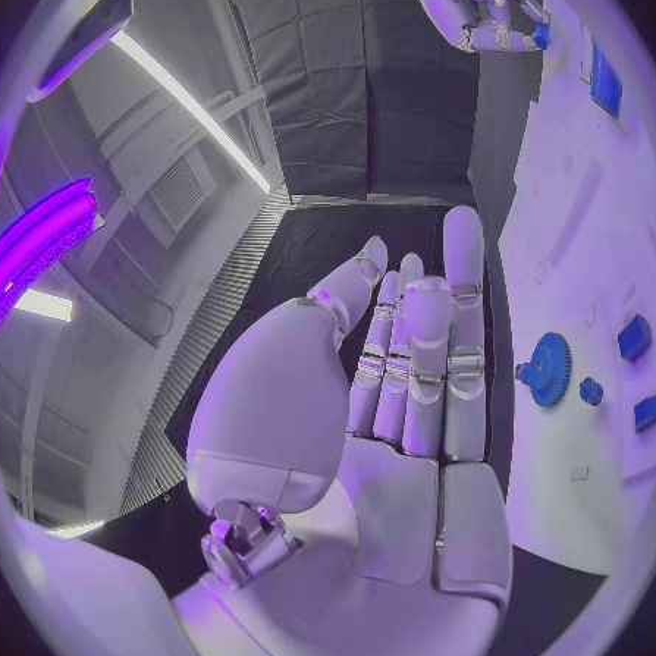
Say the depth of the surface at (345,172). 1.217 m
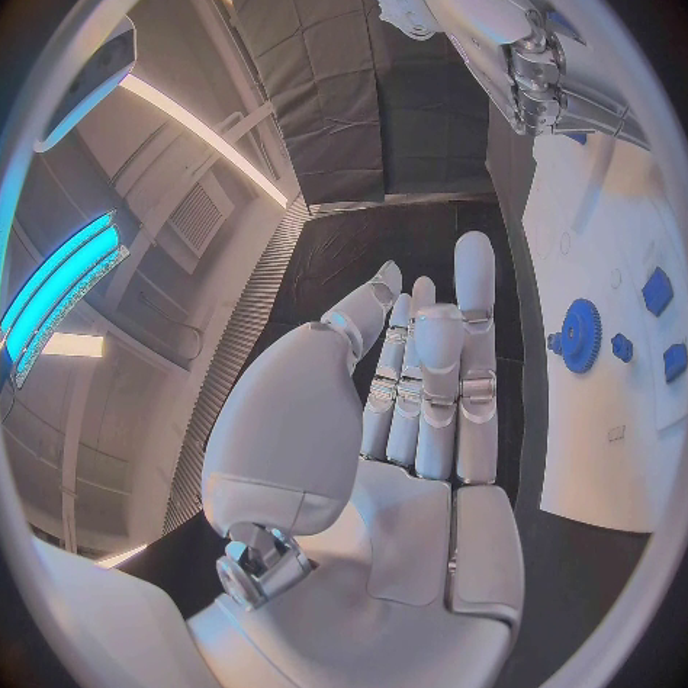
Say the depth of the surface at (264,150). 2.028 m
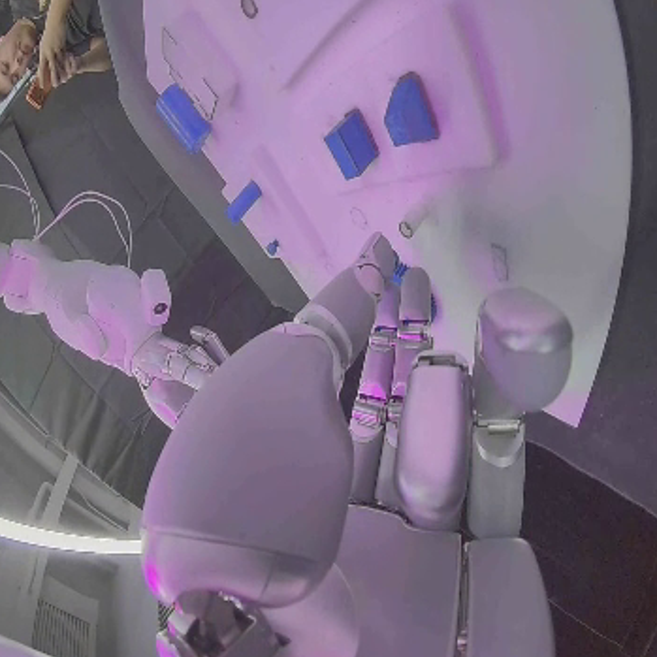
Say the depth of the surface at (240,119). 0.193 m
